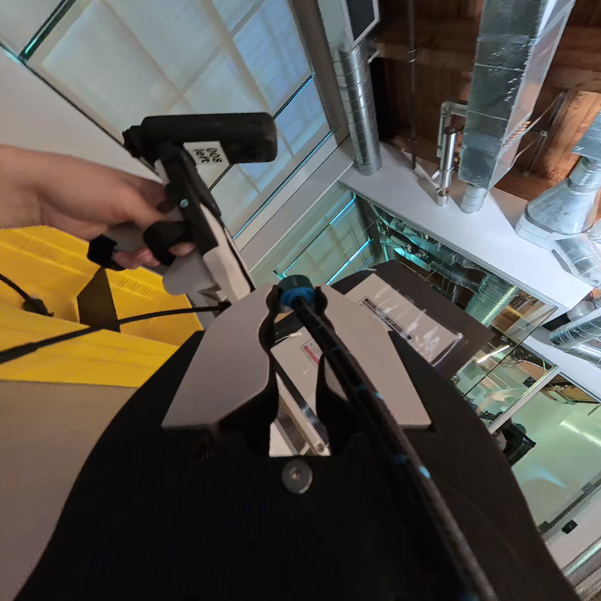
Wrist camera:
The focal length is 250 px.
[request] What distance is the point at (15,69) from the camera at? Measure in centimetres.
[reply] 167.0cm
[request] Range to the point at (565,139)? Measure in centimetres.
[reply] 217.4cm
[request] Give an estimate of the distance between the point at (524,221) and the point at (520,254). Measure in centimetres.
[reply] 30.2cm
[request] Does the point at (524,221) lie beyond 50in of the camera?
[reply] Yes
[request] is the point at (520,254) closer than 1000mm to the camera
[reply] No
